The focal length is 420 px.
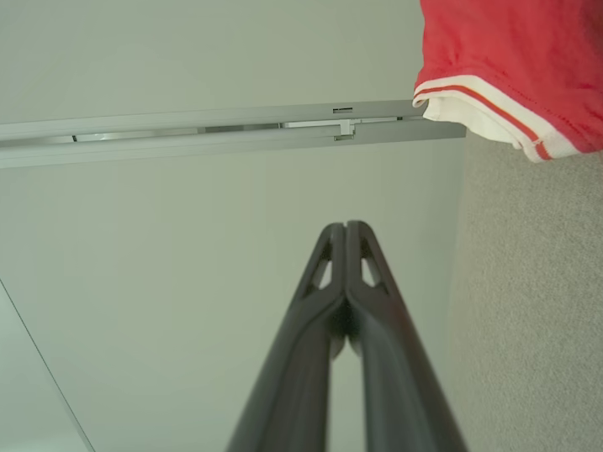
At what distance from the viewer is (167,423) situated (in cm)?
72.1

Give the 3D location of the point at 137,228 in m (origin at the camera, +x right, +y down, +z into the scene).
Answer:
(-0.207, 0.003, 0.541)

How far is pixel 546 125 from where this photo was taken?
5.79 inches

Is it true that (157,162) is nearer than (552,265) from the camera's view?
No

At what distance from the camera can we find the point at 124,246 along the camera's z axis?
553 mm

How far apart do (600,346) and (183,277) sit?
492 mm

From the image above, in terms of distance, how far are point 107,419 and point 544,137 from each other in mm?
779

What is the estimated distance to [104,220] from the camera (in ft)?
1.76

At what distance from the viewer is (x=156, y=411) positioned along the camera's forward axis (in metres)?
0.70

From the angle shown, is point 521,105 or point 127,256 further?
point 127,256

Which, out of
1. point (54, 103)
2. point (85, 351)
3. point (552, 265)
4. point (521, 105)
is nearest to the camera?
point (521, 105)

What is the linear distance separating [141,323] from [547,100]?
0.59 m

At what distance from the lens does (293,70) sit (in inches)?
17.63

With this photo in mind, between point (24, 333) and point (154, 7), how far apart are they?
49.6 cm

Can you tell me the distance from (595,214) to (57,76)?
50.9 centimetres

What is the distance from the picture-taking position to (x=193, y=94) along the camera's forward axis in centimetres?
46.1

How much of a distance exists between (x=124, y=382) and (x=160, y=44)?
50.7 cm

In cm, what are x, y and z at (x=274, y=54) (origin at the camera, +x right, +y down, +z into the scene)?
(-2.9, -18.7, 44.1)

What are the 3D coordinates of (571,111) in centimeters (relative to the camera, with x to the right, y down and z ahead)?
(9.8, -4.2, 14.2)

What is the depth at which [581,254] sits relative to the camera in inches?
7.00

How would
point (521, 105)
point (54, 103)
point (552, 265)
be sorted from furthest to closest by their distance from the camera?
point (54, 103)
point (552, 265)
point (521, 105)

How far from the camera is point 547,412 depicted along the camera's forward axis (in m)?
0.23

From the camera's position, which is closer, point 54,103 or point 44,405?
point 54,103
